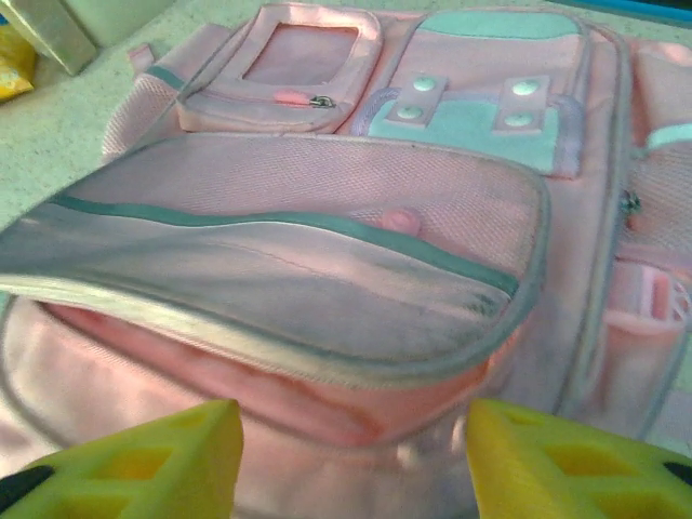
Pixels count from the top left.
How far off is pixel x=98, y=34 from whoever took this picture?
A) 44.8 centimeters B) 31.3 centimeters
A
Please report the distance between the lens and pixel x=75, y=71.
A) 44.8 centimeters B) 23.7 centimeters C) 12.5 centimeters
A
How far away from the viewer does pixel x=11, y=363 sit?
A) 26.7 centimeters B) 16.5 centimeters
B
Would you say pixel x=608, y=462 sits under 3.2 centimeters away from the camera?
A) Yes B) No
B
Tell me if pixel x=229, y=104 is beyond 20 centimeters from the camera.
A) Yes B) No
A
